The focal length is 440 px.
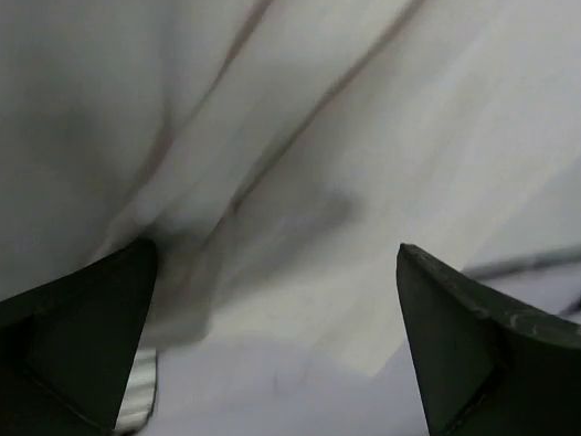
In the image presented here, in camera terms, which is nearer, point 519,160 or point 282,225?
point 282,225

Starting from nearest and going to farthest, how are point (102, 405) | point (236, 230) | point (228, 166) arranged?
1. point (102, 405)
2. point (228, 166)
3. point (236, 230)

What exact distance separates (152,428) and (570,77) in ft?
0.945

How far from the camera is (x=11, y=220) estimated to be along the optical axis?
124 millimetres

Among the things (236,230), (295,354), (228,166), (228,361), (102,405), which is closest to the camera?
(102,405)

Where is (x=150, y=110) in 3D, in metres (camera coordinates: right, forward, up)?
(-0.037, 0.114, 0.028)

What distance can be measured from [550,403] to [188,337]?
6.64 inches

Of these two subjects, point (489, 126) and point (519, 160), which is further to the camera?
point (519, 160)

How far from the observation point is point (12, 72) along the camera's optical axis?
9.5cm

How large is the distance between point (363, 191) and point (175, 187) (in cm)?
7.4

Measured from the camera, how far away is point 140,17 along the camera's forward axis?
0.096 meters

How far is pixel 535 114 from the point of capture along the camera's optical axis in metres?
0.173

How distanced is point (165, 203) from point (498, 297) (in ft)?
0.325

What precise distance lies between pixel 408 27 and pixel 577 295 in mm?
357

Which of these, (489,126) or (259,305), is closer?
(489,126)

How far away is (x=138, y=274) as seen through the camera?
0.443ft

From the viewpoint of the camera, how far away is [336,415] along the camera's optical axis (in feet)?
1.282

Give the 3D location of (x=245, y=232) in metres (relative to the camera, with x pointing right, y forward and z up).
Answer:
(-0.017, 0.164, -0.005)

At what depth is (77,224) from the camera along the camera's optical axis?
13.3cm

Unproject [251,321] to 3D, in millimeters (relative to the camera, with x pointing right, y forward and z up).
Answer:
(-19, 215, -51)

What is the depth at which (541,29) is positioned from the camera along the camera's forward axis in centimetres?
14.1

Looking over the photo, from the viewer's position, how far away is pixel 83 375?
101 mm

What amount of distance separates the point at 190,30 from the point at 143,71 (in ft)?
0.051
